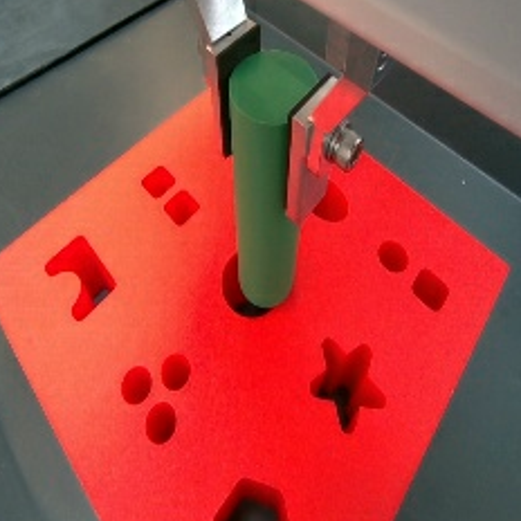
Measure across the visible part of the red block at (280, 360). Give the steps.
Real size ≈ 24.6 cm
Edge pixels: (20, 238), (433, 432)
Size in pixels = √((433 − 20)² + (432 − 238)²) = 456 px
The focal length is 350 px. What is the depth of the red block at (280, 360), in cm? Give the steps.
Depth = focal length × real size / size in pixels = 350 × 24.6 / 456 = 18.9 cm
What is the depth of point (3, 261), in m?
0.21
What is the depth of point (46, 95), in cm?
35.9
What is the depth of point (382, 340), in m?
0.19
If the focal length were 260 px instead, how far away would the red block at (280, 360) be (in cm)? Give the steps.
Depth = focal length × real size / size in pixels = 260 × 24.6 / 456 = 14.0 cm
